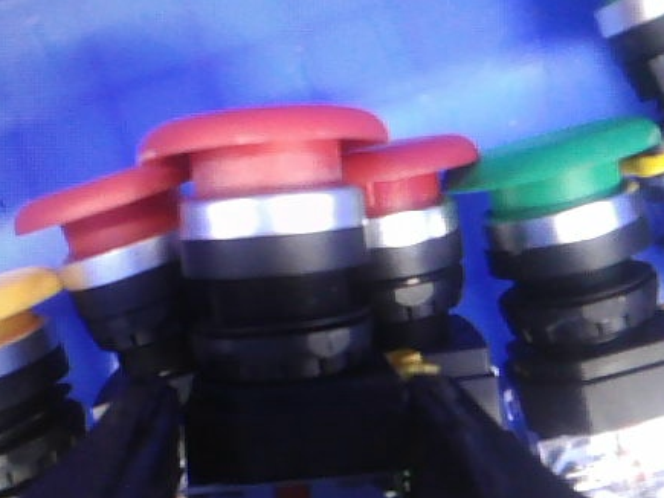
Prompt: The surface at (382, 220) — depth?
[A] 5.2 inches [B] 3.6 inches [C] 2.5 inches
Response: A

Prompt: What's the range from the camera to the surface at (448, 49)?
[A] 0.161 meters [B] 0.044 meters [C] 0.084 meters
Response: A

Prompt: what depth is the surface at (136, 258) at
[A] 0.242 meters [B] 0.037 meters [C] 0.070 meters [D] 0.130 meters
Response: D

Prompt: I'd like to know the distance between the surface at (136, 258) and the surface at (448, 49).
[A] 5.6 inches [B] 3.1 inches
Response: B

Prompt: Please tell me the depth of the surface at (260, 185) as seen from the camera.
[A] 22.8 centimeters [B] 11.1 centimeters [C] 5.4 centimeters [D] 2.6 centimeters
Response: B

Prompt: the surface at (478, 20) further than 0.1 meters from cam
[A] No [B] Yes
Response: B

